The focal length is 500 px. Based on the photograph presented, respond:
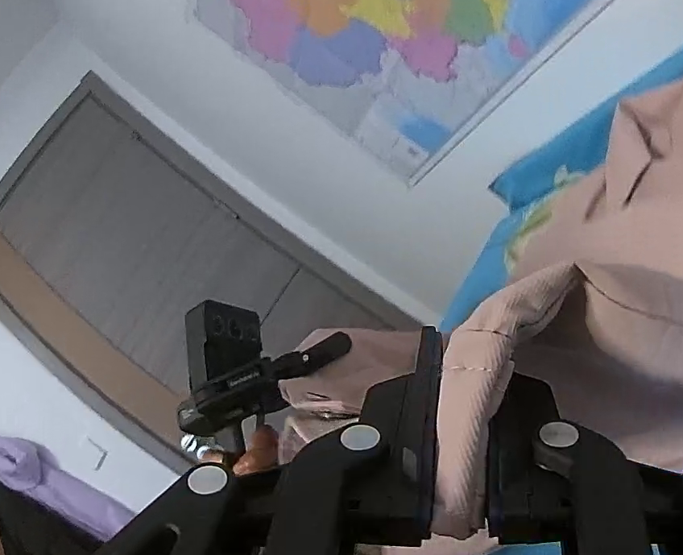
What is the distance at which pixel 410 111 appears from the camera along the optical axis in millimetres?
779

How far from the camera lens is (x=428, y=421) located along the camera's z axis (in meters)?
0.08

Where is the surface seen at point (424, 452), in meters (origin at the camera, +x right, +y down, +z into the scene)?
(0.013, 0.029, 0.078)

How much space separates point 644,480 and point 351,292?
5.416ft

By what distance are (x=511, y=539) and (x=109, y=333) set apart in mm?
1801

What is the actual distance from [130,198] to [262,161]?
59.1 cm

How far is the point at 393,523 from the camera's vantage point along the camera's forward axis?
0.07 metres

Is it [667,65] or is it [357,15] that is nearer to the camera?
[667,65]

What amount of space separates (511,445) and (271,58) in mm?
955

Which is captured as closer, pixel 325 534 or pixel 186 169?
pixel 325 534

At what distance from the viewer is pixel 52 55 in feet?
5.52

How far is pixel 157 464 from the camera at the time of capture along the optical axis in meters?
1.60

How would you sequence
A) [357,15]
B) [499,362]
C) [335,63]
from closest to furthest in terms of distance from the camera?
[499,362] → [357,15] → [335,63]

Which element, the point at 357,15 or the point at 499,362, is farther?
the point at 357,15

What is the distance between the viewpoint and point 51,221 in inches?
65.05

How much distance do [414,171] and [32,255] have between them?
150.3cm

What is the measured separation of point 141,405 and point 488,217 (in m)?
1.35

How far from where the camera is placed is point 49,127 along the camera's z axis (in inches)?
65.68

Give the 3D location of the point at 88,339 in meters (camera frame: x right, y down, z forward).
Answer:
(-0.915, 0.239, 1.616)

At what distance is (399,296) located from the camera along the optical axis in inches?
67.62

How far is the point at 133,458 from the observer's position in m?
1.59

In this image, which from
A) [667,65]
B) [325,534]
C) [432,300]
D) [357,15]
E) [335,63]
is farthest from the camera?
[432,300]

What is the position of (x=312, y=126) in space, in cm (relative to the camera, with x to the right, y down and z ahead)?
(-6.9, -32.5, 104.8)
